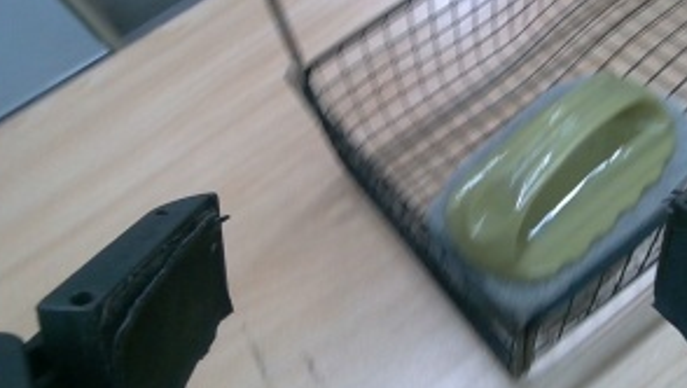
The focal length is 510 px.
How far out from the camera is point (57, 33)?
4.013 ft

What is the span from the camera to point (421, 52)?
1.029ft

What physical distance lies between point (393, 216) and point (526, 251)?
7.7 centimetres

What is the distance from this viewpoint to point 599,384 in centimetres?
20.0

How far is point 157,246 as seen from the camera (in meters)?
0.07

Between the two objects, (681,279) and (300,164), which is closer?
(681,279)

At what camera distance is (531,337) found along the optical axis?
180 millimetres

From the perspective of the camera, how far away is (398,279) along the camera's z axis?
9.83 inches

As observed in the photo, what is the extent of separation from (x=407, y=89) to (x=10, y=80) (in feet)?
4.07

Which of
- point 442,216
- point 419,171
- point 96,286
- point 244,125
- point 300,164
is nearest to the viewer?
point 96,286

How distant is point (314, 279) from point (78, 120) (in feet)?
0.77

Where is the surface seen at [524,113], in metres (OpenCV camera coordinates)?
(0.087, -0.039, 0.237)

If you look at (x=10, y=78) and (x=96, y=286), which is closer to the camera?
(x=96, y=286)

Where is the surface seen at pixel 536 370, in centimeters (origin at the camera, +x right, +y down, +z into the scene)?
(8.2, 7.5, 21.0)

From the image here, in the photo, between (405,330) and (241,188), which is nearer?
(405,330)

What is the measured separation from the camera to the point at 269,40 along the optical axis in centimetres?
36.6

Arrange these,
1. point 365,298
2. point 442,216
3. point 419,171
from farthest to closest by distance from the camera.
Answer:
point 419,171 → point 365,298 → point 442,216

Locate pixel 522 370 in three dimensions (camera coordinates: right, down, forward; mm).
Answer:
(75, 74, 207)

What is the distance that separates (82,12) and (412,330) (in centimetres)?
128.4

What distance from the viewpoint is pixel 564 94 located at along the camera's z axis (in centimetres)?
23.0

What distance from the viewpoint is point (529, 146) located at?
0.21m

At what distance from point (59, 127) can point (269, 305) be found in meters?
0.23

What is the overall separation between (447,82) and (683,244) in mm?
228
